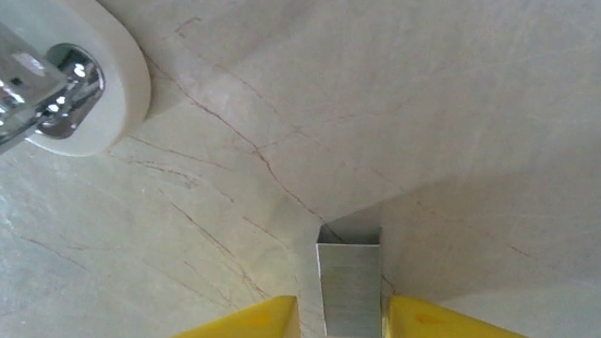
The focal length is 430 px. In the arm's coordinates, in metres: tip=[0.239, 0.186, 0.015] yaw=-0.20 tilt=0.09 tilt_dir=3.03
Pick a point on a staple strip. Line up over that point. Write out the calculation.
Staple strip: pixel (351, 290)
Going straight down, the gripper lands at: (340, 318)
Offset right in the image ≈ 0.002 m
Offset up in the image ≈ 0.009 m
Image right, in the arm's axes = (cos(yaw), sin(yaw)) = (cos(-0.20), sin(-0.20)) = (0.980, -0.199)
Image up, in the arm's axes = (-sin(yaw), cos(yaw)) = (0.199, 0.980)
Move = offset right * image right + offset up * image up = 0.002 * (0.980, -0.199) + 0.009 * (0.199, 0.980) = (0.004, 0.008) m
Goal = tip + move = (0.239, 0.186) + (0.004, 0.008) = (0.243, 0.194) m
Distance to move = sqrt(0.004^2 + 0.008^2) = 0.009 m
Lined up to begin with (within 0.02 m)? 0.009 < 0.02, so yes
